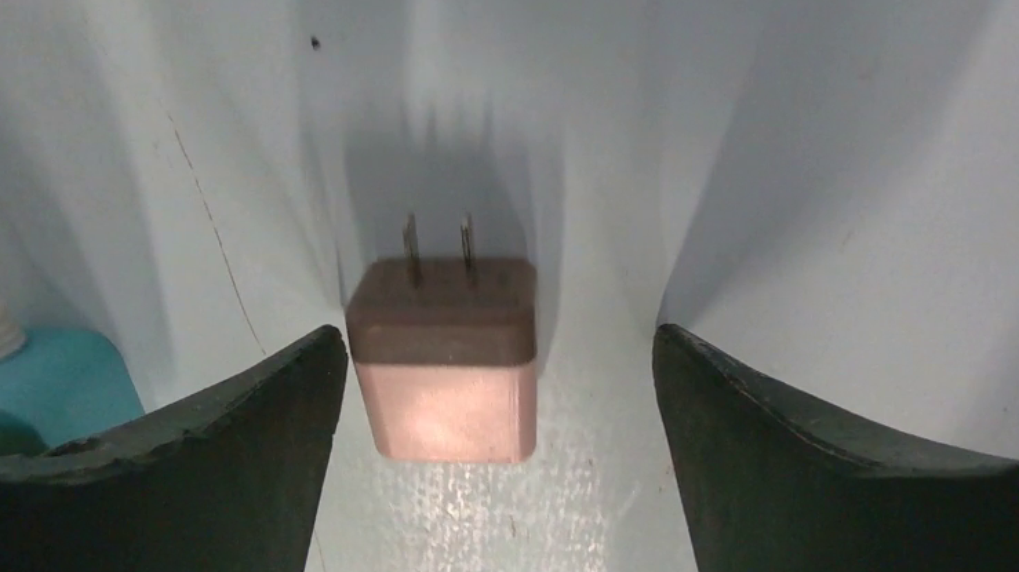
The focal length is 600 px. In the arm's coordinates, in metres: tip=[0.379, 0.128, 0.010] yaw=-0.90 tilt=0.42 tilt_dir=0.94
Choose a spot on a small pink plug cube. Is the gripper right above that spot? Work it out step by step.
Small pink plug cube: at (444, 356)
Where the gripper would land: (495, 336)
Gap right in the image ≈ -0.008 m
Gap up in the image ≈ 0.009 m, after correcting for the viewing angle (in raw pixels, the point is below the landing spot)
Image right, in the arm's axes = (cos(yaw), sin(yaw)) = (cos(-0.90), sin(-0.90)) = (0.622, -0.783)
Image up, in the arm's axes = (-sin(yaw), cos(yaw)) = (0.783, 0.622)
Move = gap right × image right + gap up × image up = -0.008 × (0.622, -0.783) + 0.009 × (0.783, 0.622) = (0.002, 0.012) m
New position = tip + move = (0.379, 0.128) + (0.002, 0.012) = (0.381, 0.140) m
Distance to move = √(0.002² + 0.012²) = 0.012 m
Lined up (within 0.02 m)? 0.012 < 0.02, so yes
